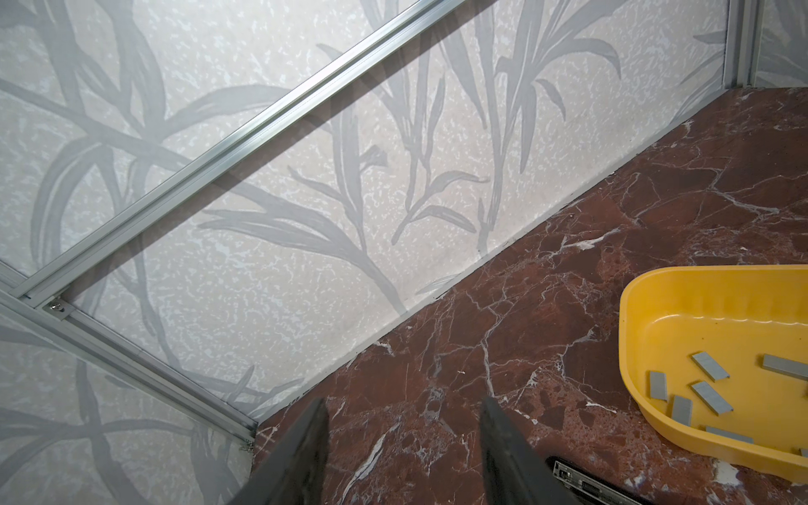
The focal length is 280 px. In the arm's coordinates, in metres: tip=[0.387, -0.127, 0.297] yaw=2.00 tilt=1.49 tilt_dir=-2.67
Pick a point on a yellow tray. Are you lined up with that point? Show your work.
Yellow tray: at (733, 312)
Spot straight below the gripper: below the picture
Offset right in the picture ≈ 0.254 m
Offset up in the picture ≈ 0.163 m
Picture right, in the arm's axes = (cos(yaw), sin(yaw)) = (cos(2.00), sin(2.00)) = (-0.416, 0.909)
Picture up, in the arm's axes = (-sin(yaw), cos(yaw)) = (-0.909, -0.416)
Move = offset right × picture right + offset up × picture up = 0.254 × (-0.416, 0.909) + 0.163 × (-0.909, -0.416) = (-0.254, 0.163) m
New position = tip + move = (0.387, -0.127) + (-0.254, 0.163) = (0.133, 0.036) m
Distance to move = √((-0.254)² + 0.163²) = 0.302 m
Lined up (within 0.02 m)? 0.302 ≥ 0.02, so no
